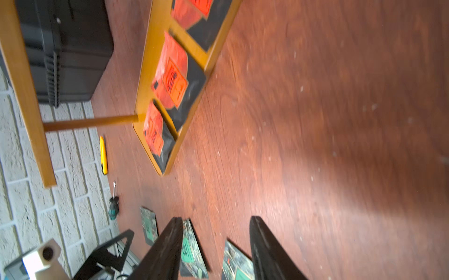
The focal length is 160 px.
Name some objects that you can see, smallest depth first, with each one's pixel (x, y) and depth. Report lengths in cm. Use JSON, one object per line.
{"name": "black and red packet", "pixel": [203, 20], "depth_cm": 15.0}
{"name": "black and red packet", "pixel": [178, 81], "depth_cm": 18.8}
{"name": "green and black packet", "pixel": [236, 265], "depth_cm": 18.9}
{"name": "black and red packet", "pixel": [161, 142], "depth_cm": 23.8}
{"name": "green and black packet", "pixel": [192, 264], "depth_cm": 25.5}
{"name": "black plastic case", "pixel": [69, 43], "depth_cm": 30.2}
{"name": "green and black packet", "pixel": [149, 224], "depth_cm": 36.6}
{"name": "screwdriver", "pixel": [113, 211], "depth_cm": 54.8}
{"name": "yellow utility knife", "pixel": [103, 162], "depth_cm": 57.0}

